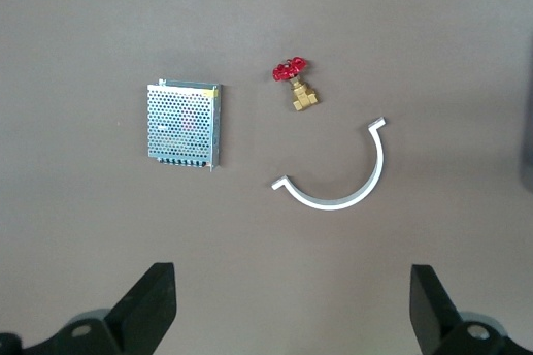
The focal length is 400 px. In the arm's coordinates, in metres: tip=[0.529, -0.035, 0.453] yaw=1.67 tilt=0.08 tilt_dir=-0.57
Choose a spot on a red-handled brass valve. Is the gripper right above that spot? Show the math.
Red-handled brass valve: pixel (288, 69)
Where the gripper would land: (325, 131)
Error right in the image ≈ -0.050 m
Error up in the image ≈ 0.095 m
Image right, in the arm's axes = (cos(yaw), sin(yaw)) = (cos(1.67), sin(1.67)) = (-0.099, 0.995)
Image up, in the arm's axes = (-sin(yaw), cos(yaw)) = (-0.995, -0.099)
Move = error right × image right + error up × image up = -0.050 × (-0.099, 0.995) + 0.095 × (-0.995, -0.099) = (-0.090, -0.059) m
New position = tip + move = (0.529, -0.035) + (-0.090, -0.059) = (0.439, -0.094) m
Distance to move = √((-0.090)² + (-0.059)²) = 0.108 m
Lined up (within 0.02 m)? 0.108 ≥ 0.02, so no
